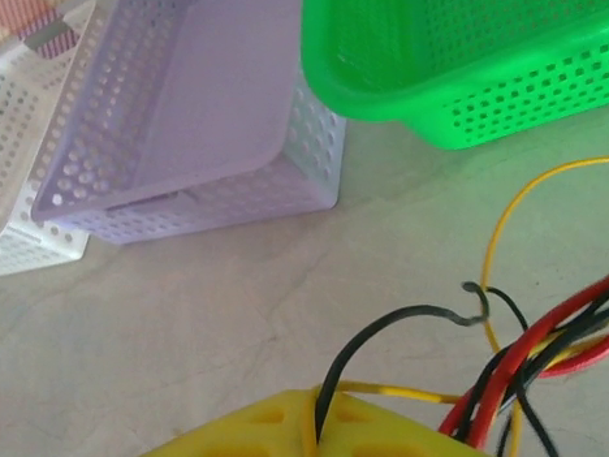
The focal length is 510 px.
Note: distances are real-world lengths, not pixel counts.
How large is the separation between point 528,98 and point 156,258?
12.24 inches

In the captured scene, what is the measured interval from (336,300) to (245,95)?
8.95 inches

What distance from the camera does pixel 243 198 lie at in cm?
34.4

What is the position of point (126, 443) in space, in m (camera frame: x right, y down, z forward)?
(-0.127, 0.153, 0.363)

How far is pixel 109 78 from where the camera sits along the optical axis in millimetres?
492

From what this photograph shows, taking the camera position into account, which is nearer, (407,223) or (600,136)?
(600,136)

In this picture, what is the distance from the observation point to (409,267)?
303 millimetres

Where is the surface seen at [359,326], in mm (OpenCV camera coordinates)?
(33, 58, 304)

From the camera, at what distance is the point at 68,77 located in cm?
49.8

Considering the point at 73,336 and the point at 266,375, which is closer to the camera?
the point at 266,375

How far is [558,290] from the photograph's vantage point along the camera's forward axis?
25.3 cm

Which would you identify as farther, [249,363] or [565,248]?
[249,363]

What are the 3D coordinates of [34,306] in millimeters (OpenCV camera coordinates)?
(-269, 78, 505)

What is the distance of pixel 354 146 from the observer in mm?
367

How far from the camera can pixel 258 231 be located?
15.05 inches

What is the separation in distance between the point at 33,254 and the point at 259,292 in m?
0.260

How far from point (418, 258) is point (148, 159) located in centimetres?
30.6

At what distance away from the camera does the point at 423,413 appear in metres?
0.263

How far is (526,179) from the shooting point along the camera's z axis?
28.7 cm

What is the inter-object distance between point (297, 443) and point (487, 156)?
0.270m

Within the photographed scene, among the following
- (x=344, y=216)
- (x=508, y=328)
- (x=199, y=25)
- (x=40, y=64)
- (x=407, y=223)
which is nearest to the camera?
(x=508, y=328)

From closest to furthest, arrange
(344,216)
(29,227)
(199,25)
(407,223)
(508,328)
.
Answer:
(508,328), (407,223), (344,216), (29,227), (199,25)

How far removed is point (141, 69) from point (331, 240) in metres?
0.311
